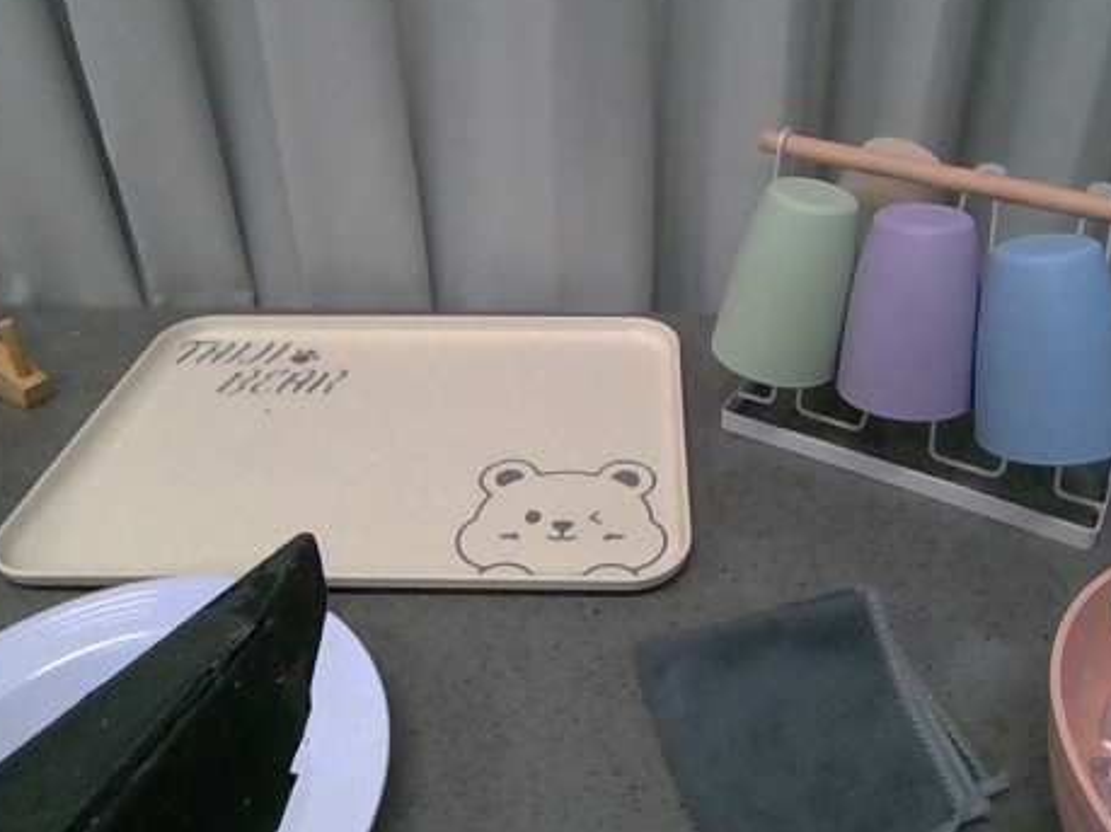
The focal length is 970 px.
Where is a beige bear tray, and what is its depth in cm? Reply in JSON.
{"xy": [453, 451], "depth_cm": 60.7}
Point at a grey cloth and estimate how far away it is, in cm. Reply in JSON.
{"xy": [819, 765], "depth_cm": 40.5}
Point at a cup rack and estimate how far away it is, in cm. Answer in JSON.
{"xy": [937, 463], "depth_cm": 58.6}
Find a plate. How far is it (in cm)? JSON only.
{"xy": [10, 683], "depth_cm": 41.8}
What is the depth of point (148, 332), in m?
0.736
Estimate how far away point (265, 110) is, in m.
0.702
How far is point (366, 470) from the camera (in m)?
0.591
